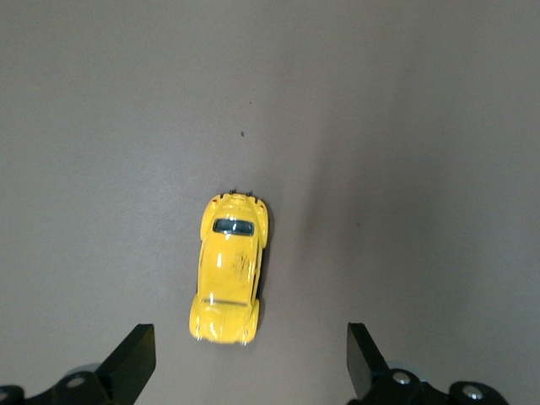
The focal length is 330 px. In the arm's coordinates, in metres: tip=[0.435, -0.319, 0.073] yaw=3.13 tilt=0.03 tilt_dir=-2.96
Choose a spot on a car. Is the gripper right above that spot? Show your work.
Car: at (229, 268)
Where the gripper would land: (254, 296)
Gap right in the image ≈ -0.014 m
Gap up in the image ≈ 0.019 m
Image right, in the arm's axes = (cos(yaw), sin(yaw)) = (cos(3.13), sin(3.13)) = (-1.000, 0.012)
Image up, in the arm's axes = (-sin(yaw), cos(yaw)) = (-0.012, -1.000)
Move = gap right × image right + gap up × image up = -0.014 × (-1.000, 0.012) + 0.019 × (-0.012, -1.000) = (0.014, -0.019) m
New position = tip + move = (0.435, -0.319) + (0.014, -0.019) = (0.449, -0.338) m
Distance to move = √(0.014² + (-0.019)²) = 0.024 m
Lined up (within 0.02 m)? 0.024 ≥ 0.02, so no
